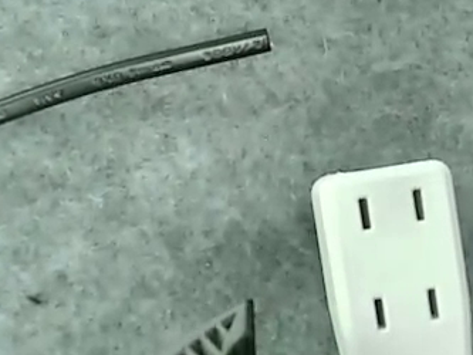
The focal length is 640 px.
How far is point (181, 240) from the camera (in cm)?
15.6
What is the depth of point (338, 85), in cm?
16.6
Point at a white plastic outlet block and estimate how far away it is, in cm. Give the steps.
Position in the image: (387, 279)
Opposite edges: (327, 299), (466, 279)
Span in the image = √((466 - 327)² + (299 - 279)²) = 140 px
True span ≈ 3.1 cm
Depth = focal length × true span / span in the image = 640 × 3.1 / 140 = 14.2 cm
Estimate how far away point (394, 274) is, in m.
0.140
